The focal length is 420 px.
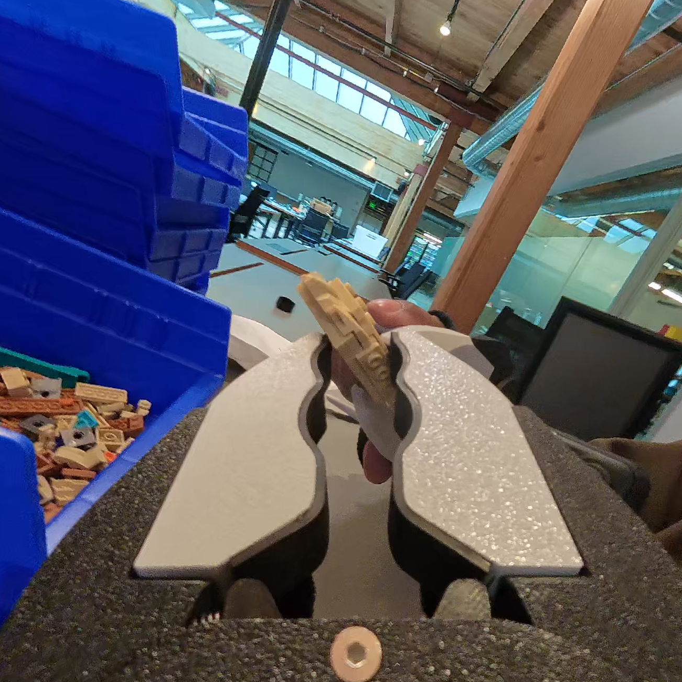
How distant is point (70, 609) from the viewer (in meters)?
0.057

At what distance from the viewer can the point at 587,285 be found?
3.399m

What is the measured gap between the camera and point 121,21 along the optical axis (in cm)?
30.5

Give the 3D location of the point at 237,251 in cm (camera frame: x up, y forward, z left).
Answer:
(34.1, 171.1, 39.9)

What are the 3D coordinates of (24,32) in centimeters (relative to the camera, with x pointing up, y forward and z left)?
(20.2, 30.6, 20.9)

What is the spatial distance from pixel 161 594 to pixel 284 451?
0.031m

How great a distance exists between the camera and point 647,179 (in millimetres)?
3505

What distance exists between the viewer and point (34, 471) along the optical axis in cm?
12.7

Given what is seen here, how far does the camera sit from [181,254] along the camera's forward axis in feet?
1.334

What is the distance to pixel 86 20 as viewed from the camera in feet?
1.002

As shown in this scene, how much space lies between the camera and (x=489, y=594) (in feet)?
0.195

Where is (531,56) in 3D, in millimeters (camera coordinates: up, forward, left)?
(2945, 4540, -2012)

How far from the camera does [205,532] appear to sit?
0.067 meters
